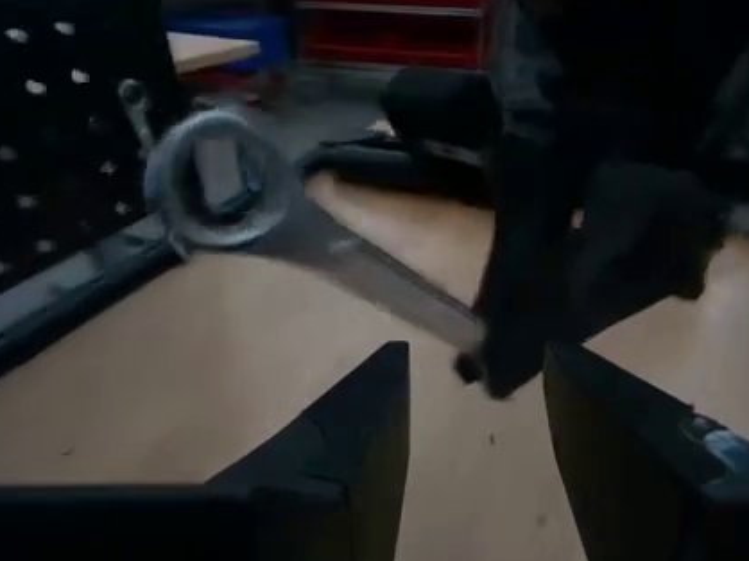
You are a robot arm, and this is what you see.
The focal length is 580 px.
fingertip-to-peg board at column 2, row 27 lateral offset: left by 25.9 centimeters
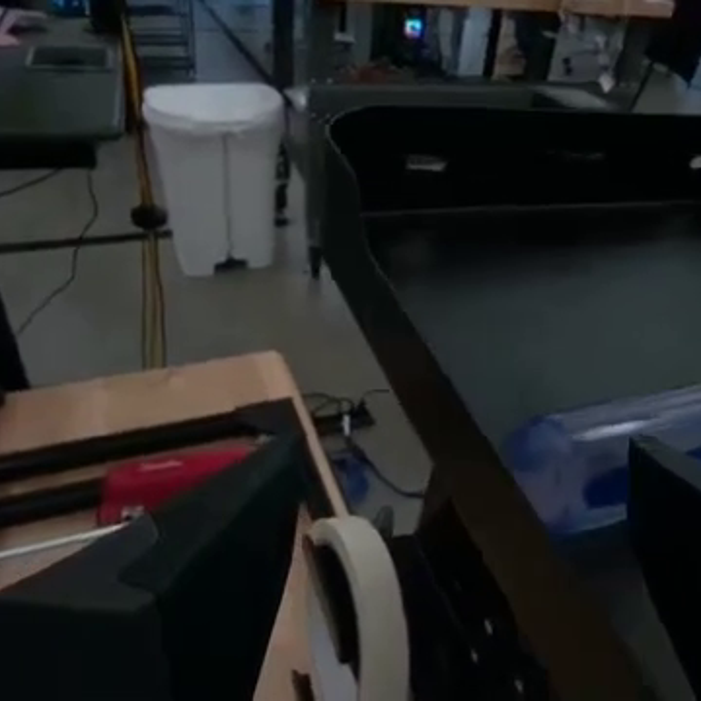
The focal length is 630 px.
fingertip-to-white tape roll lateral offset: left by 3.6 centimeters
